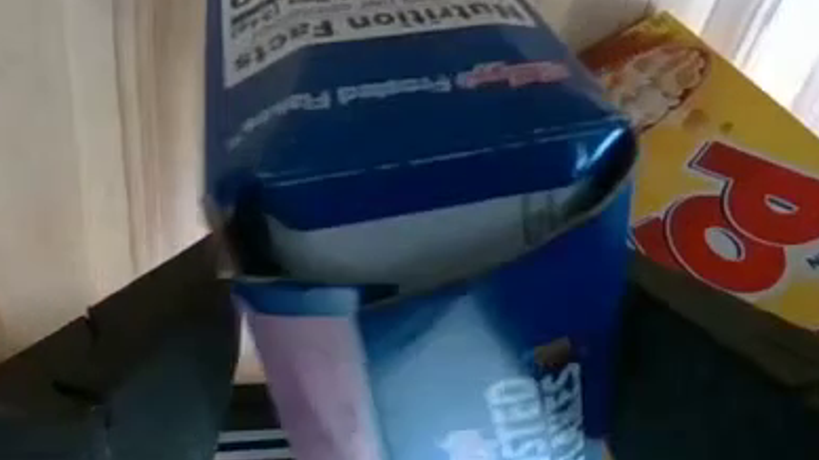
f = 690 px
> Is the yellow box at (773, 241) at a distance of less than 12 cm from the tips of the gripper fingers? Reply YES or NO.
YES.
